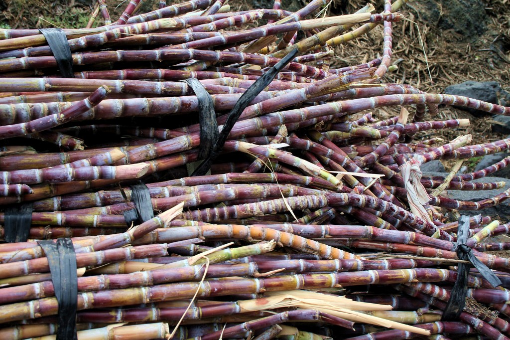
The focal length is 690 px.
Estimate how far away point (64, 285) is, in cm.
122.5
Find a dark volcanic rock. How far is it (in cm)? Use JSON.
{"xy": [475, 92], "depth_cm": 259.5}
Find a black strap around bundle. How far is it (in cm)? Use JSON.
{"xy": [240, 108], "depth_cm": 141.0}
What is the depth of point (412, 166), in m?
1.557
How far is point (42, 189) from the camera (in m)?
1.326
